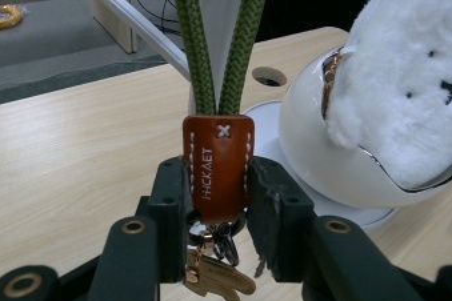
Check the length of the orange tag. Report lengths in cm.
3.4 centimeters
Edge to edge, how wide is the orange tag (cm)?
1.9 centimeters
